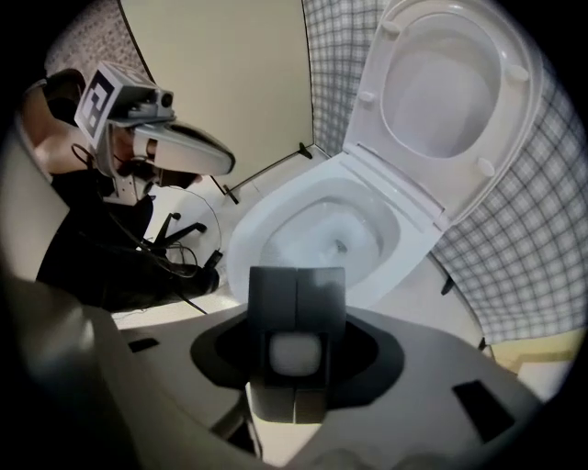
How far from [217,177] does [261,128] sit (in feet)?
1.432

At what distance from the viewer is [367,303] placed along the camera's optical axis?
0.215m

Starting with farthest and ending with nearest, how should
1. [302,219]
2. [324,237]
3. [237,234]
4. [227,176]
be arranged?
[227,176] → [324,237] → [302,219] → [237,234]

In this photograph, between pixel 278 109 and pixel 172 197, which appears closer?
pixel 278 109

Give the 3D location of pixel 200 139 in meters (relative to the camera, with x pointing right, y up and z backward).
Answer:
(-0.088, 0.088, -0.102)

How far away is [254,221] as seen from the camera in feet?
1.047

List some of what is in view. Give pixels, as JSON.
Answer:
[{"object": "brush handle", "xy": [297, 353]}]

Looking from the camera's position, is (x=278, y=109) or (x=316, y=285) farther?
(x=278, y=109)

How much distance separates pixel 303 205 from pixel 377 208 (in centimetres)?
20.4

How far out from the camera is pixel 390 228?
30.7 centimetres

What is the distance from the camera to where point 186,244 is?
2.761 ft

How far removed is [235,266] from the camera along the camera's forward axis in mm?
281

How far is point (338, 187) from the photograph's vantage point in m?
0.389

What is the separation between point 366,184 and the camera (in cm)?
33.7

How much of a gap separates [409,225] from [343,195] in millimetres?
209

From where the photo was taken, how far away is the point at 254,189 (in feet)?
3.128

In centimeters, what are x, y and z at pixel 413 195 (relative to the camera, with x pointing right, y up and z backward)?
(28.8, 8.9, -26.7)

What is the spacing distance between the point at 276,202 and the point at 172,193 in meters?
1.406
